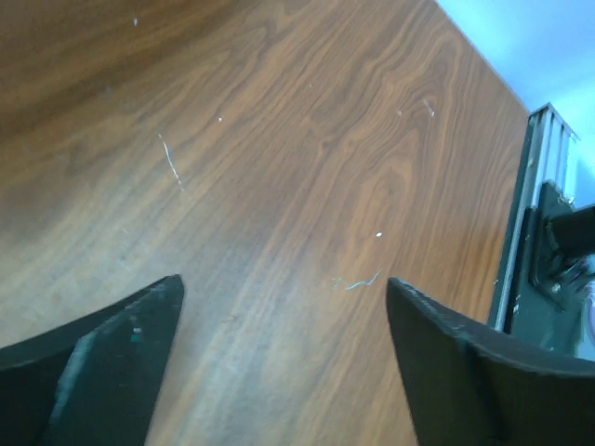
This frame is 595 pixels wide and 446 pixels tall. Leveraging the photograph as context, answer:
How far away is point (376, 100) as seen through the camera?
0.41m

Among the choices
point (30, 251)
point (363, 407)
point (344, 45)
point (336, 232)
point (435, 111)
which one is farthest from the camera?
point (435, 111)

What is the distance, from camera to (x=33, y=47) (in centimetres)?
23.6

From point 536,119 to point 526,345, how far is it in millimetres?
717

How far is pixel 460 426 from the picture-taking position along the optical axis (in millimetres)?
82

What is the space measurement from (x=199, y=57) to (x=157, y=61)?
0.04 meters

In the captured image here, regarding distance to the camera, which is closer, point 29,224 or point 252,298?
point 29,224

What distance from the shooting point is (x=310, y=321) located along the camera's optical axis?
277 mm

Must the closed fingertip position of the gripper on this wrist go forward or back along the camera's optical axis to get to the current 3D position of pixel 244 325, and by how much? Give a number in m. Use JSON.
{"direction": "forward", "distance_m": 0.102}

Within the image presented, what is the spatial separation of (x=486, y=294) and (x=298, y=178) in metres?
0.25

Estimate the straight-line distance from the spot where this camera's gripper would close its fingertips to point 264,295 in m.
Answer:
0.12

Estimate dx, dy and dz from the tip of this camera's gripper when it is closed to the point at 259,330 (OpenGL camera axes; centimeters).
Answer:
(-2.3, -4.9, -10.7)

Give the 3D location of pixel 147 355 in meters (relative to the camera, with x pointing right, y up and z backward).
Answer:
(-0.049, -0.041, -0.114)

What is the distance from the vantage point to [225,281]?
253 mm

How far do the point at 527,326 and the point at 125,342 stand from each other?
0.45m

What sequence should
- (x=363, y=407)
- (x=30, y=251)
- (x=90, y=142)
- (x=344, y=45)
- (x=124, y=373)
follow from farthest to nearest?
(x=344, y=45) > (x=363, y=407) > (x=90, y=142) > (x=30, y=251) > (x=124, y=373)

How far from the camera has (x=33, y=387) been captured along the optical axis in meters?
0.07

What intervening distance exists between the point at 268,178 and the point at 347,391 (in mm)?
178

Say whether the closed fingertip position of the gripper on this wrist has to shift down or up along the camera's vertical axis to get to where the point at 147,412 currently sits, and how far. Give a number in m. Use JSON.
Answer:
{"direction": "down", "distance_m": 0.035}

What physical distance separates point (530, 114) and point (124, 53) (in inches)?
27.14

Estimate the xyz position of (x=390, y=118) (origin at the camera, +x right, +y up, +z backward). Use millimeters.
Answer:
(99, 122, -409)

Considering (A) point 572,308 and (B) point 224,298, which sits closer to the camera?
(B) point 224,298

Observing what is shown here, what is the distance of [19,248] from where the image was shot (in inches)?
7.85

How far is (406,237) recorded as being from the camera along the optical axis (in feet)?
1.19

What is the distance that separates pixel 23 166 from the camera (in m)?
0.21

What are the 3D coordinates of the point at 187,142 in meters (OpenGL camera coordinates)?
(-0.087, 0.063, -0.271)

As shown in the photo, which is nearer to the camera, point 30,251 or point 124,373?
point 124,373
